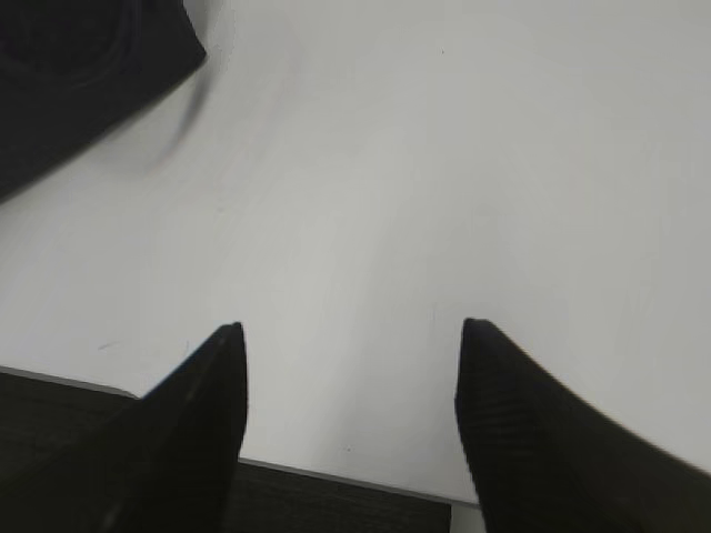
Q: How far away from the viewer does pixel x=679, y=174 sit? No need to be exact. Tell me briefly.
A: Pixel x=679, y=174 sits 0.45 meters from the camera.
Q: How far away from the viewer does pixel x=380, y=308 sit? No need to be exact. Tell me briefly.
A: Pixel x=380, y=308 sits 0.38 meters from the camera.
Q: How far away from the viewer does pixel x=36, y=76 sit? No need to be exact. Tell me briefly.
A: Pixel x=36, y=76 sits 0.37 meters from the camera.
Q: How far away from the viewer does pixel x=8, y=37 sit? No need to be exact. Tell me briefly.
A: Pixel x=8, y=37 sits 0.34 meters from the camera.
